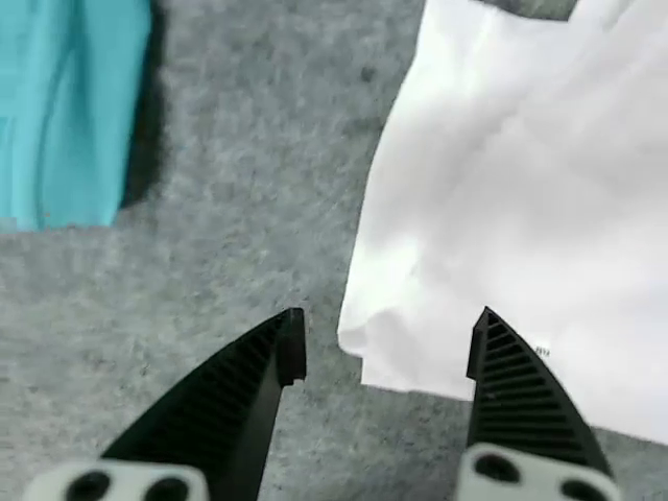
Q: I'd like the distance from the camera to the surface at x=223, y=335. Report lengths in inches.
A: 6.9 inches.
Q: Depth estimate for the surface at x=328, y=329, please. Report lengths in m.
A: 0.174 metres.
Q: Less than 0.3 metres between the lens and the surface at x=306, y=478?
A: Yes.
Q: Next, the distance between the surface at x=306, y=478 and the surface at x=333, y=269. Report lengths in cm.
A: 11.9 centimetres.
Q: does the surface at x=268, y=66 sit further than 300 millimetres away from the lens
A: No.
